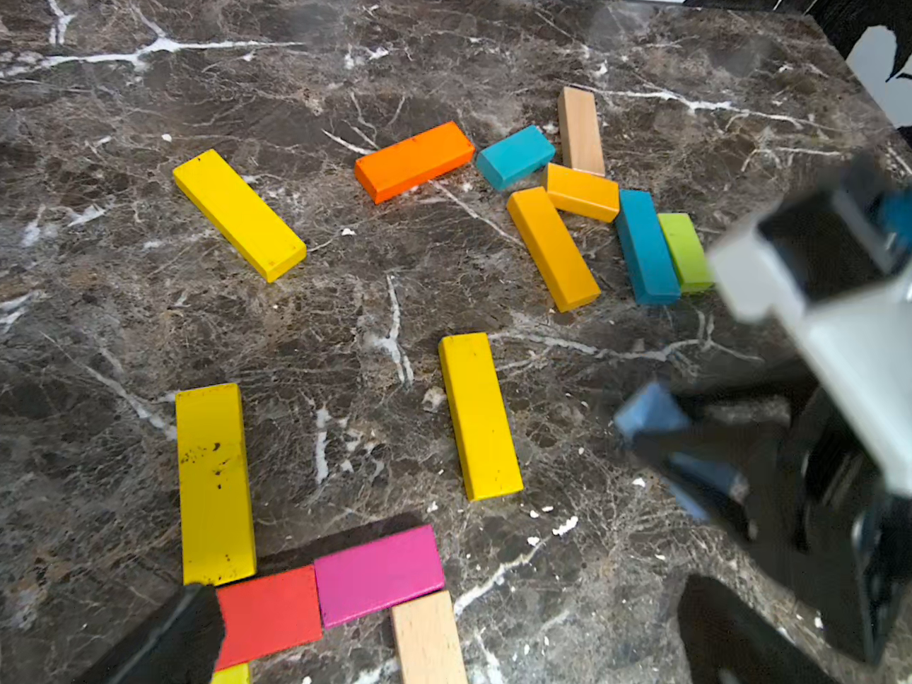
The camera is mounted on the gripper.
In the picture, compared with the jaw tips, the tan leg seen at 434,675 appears lower.
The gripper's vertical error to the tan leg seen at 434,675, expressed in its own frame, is 14 centimetres down.
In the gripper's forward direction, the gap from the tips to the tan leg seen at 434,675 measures 7 centimetres.
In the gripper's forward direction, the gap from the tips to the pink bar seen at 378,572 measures 9 centimetres.
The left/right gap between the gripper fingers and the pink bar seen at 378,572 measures 3 centimetres left.
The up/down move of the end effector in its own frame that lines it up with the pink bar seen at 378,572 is 11 centimetres down.
